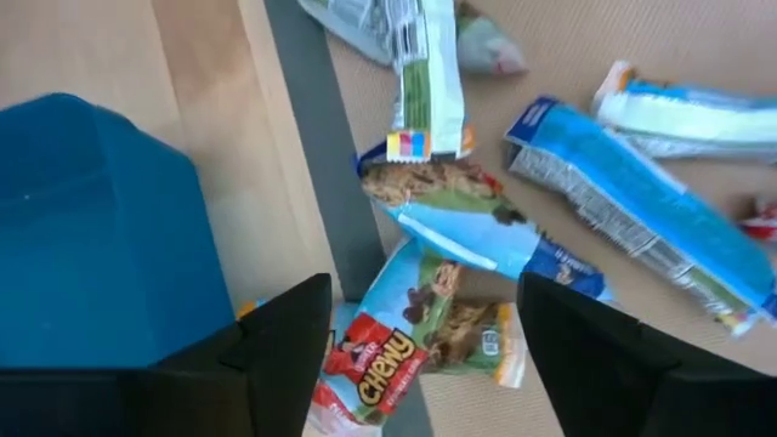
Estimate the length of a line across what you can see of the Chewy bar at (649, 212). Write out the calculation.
Physical size ≈ 3.5 cm
Edges: (623, 249), (673, 180)
Apparent size = √((673 - 623)² + (249 - 180)²) = 85 px
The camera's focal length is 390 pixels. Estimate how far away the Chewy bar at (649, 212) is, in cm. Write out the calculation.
Distance = focal length × physical size / apparent size = 390 × 3.5 / 85 = 16.1 cm
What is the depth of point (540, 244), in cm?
15.6
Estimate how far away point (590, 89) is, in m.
0.189
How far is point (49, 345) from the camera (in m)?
0.226
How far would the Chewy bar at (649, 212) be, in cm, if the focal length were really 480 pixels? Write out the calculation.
Distance = focal length × physical size / apparent size = 480 × 3.5 / 85 = 19.8 cm
